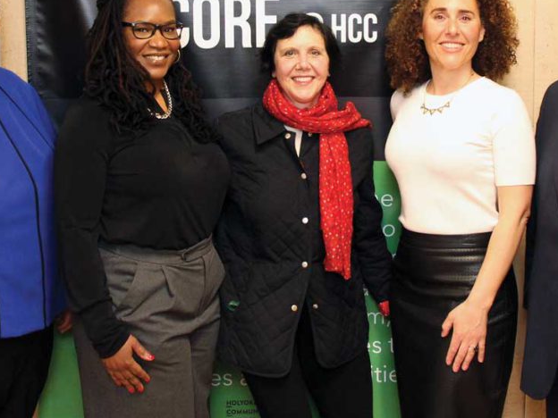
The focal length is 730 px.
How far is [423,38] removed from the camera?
7.01 ft

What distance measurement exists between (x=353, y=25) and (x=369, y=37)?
0.22 ft

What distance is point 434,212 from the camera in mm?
2000

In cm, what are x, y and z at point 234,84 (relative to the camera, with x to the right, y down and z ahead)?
(-14, -41, 239)

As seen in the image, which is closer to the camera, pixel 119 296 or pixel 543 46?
pixel 119 296

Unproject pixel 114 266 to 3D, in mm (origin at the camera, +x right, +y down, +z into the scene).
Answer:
(-423, 147, 1890)

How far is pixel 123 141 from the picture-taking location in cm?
186

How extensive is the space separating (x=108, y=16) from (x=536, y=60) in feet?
4.54

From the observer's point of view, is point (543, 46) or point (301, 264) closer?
point (301, 264)

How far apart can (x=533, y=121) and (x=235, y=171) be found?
1061mm

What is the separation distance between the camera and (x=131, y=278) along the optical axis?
6.19 ft

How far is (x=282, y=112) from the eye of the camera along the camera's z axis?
6.66 feet

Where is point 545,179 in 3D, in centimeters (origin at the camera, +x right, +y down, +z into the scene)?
(71, -8, 192)

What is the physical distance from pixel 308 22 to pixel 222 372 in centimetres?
117

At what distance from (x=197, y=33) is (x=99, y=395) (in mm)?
1154

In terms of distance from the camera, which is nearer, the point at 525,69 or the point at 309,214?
the point at 309,214

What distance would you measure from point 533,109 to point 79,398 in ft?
5.89

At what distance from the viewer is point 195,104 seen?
207cm

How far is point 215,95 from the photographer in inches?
94.1

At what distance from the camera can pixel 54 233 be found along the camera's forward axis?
1.93 meters

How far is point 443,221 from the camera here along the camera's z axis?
199 centimetres
